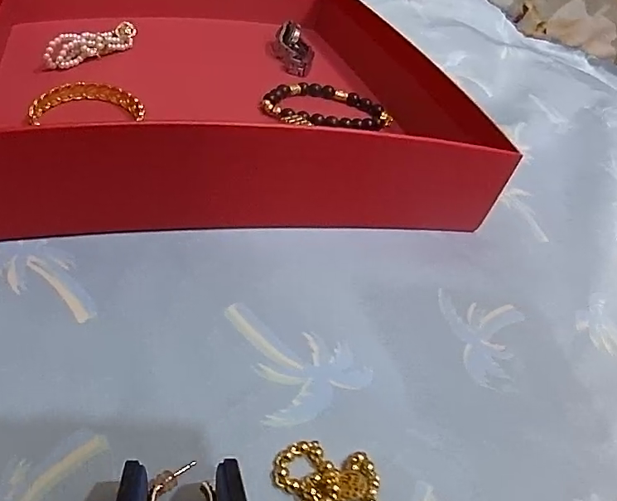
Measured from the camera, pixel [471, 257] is 23.5 cm away.
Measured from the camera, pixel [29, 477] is 10.8 cm away.
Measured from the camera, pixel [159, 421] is 13.3 cm away.
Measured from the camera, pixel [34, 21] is 30.6 cm away.
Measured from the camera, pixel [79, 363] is 13.8 cm away.
